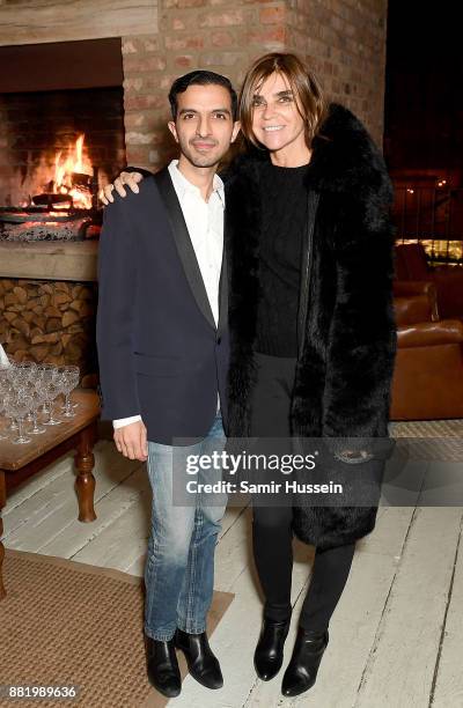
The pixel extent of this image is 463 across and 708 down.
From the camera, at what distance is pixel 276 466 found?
196 centimetres

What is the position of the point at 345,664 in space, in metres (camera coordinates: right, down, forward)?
(0.33, 0.89, 2.11)

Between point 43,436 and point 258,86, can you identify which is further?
point 43,436

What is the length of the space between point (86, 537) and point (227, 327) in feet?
4.39

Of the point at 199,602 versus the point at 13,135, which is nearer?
the point at 199,602

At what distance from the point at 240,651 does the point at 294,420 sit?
2.60 ft

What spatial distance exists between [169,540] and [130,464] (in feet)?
5.50

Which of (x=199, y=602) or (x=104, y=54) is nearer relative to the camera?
(x=199, y=602)

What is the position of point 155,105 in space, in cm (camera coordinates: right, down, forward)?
(-39, -129, 383)

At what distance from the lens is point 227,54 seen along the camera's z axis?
3605mm

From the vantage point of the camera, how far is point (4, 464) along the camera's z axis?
2.38 meters

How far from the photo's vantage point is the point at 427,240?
909 centimetres

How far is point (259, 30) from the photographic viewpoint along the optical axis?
11.6ft

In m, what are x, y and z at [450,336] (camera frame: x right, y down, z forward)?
(1.13, -0.09, 3.80)

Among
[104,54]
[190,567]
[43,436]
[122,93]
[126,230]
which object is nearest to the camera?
[126,230]

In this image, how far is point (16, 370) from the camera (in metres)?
2.83

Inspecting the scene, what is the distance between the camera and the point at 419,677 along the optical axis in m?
2.05

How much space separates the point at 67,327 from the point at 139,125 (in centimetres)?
117

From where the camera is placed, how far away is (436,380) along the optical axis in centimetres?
393

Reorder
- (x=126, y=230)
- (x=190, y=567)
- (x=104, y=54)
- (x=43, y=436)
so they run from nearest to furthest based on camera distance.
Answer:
(x=126, y=230) < (x=190, y=567) < (x=43, y=436) < (x=104, y=54)

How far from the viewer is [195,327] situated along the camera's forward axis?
1.79m

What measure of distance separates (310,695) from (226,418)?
790 millimetres

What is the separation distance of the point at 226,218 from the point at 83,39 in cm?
256
